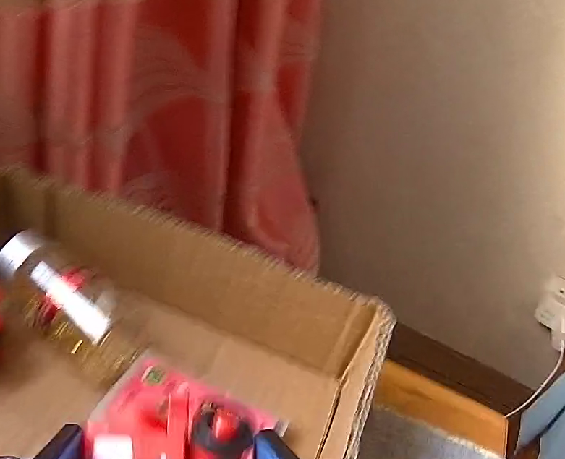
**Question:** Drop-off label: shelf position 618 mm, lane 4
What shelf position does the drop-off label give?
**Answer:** The label gives a shelf position of 618 mm.

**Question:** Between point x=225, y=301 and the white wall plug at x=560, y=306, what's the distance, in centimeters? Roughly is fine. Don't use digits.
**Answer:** ninety centimetres

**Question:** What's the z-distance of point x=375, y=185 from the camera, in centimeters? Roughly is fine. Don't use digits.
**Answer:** one hundred two centimetres

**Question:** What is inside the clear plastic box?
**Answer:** The box is cardboard, not clear plastic; it holds a jar and a red item.

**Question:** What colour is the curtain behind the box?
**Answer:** The curtain is red.

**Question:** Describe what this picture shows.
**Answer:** An open cardboard box holding a clear jar with a metal lid and a red item sits in front of a red patterned curtain and a plain wall, with a white socket and cable at the right.

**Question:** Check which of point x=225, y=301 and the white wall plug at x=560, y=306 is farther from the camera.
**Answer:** the white wall plug at x=560, y=306

